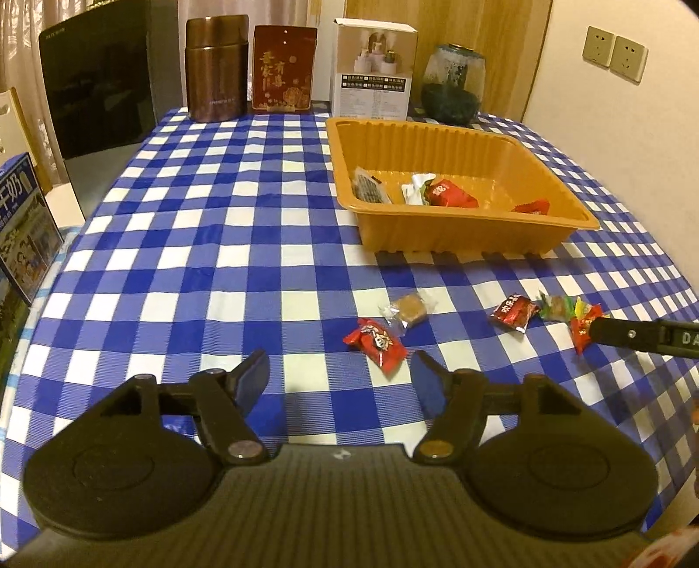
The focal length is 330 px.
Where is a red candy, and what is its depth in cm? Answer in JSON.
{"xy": [379, 346], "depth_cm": 20.4}
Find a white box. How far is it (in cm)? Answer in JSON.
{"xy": [372, 54], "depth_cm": 44.5}
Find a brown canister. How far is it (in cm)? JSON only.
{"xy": [217, 40], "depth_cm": 40.0}
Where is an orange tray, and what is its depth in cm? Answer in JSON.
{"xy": [491, 166], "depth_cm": 41.2}
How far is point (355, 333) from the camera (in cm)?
21.5
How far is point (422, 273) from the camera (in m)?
0.28
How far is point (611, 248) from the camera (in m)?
0.35
